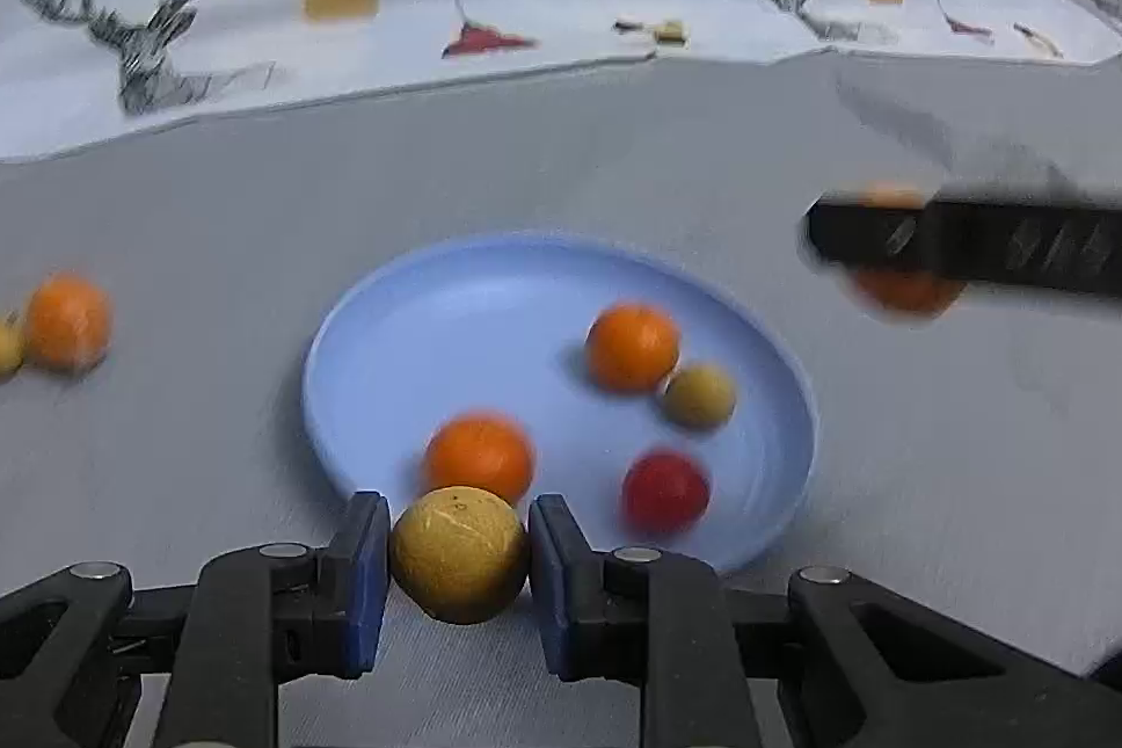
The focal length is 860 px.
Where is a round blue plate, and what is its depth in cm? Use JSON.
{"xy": [439, 320], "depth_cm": 37.9}
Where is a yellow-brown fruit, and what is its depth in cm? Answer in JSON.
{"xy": [458, 552], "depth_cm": 13.5}
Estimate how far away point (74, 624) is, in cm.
7.8
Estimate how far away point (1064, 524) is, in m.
0.299
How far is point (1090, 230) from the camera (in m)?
0.120
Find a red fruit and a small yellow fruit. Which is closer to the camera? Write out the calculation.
Red fruit: at (665, 489), depth ≈ 28.8 cm
Small yellow fruit: at (700, 396), depth ≈ 33.0 cm
Depths: 28.8 < 33.0
Answer: red fruit
